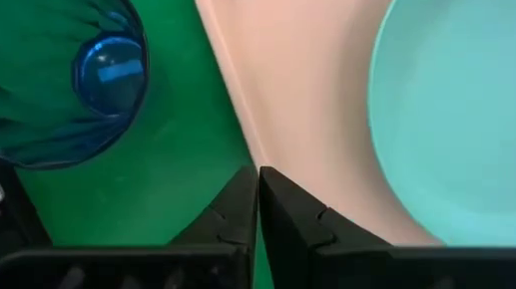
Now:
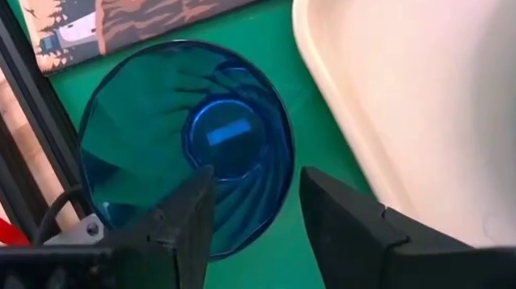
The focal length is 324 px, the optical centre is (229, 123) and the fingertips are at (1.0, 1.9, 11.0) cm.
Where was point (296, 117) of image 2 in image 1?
[186, 66]
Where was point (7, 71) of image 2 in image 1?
out of view
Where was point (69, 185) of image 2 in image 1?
out of view
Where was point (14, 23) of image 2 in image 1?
out of view
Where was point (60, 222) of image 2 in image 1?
out of view
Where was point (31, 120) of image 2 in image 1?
out of view
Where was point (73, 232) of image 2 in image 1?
out of view
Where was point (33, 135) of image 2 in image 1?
out of view
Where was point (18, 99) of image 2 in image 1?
out of view
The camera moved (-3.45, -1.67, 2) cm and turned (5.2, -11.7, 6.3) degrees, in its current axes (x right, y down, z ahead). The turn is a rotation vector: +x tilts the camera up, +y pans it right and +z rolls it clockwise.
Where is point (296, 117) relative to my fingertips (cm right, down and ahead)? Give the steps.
In image 1: (186, 66)
Lens distortion: small
Corrected for the turn = (186, 66) rotated by (-5.2, 11.7, -6.3) degrees = (248, 98)
Disparity in x = 248 − 296 = -48 px
Pixels from centre = 248 − 229 = 19 px
Depth = (focal length × move right − pixels from centre × move ahead) / disparity = (324 × (-3.45) − 19 × 2) / (-48) = (-1117.8 − 38) / (-48) = -1155.8 / (-48) = 24.1 cm
Right of the camera = (x − centre x) × depth / focal length = (296 − 229) × 24.1 / 324 = 5.0 cm
Down from the camera = (y − centre y) × depth / focal length = (117 − 123) × 24.1 / 324 = -0.4 cm
Offset = (right, down, depth) − fingertips = (5.0, -0.4, 24.1) − (1.0, 1.9, 11.0) = (4.0, -2.3, 13.1) cm
Between the fingers? no
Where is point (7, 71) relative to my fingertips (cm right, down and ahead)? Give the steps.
In image 1: out of view, so can't triangulate
Depth by eye ≈ 24.8 cm
Right of the camera ≈ -17.2 cm
Down from the camera ≈ -4.0 cm
Offset = (right, down, depth) − fingertips = (-17.2, -4.0, 24.8) − (1.0, 1.9, 11.0) = (-18.2, -5.9, 13.8) cm
Between the fingers? no
